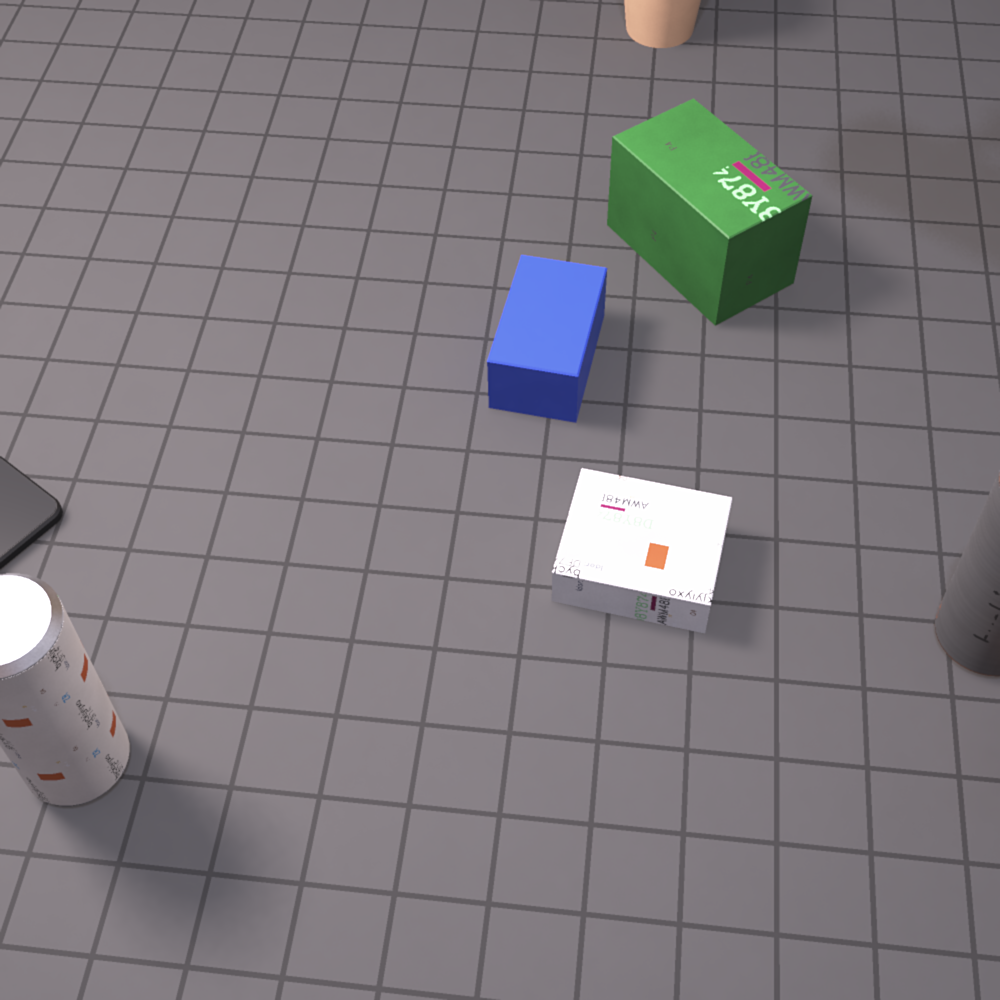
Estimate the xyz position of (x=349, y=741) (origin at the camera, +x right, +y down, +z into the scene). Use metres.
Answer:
(-0.076, 0.122, 0.707)

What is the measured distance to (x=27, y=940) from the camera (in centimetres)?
65.0

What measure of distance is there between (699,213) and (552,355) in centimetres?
12.5

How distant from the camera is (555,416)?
0.83m

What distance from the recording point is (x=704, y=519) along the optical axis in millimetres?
749

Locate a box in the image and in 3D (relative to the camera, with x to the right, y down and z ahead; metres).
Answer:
(706, 210), at (0.122, -0.171, 0.827)

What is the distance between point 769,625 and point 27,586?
0.38 m

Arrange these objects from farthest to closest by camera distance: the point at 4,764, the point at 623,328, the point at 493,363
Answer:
the point at 623,328, the point at 493,363, the point at 4,764

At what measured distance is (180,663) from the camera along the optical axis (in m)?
0.74

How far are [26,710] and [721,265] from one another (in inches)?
18.37

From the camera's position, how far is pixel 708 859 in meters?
0.67

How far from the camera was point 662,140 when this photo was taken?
866 millimetres

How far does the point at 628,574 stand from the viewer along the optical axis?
0.73m

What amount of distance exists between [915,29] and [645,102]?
22.3 cm

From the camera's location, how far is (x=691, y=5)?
1016mm

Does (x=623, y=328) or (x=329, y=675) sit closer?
(x=329, y=675)

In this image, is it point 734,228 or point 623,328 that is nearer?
point 734,228

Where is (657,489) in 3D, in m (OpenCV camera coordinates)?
(0.086, -0.006, 0.762)
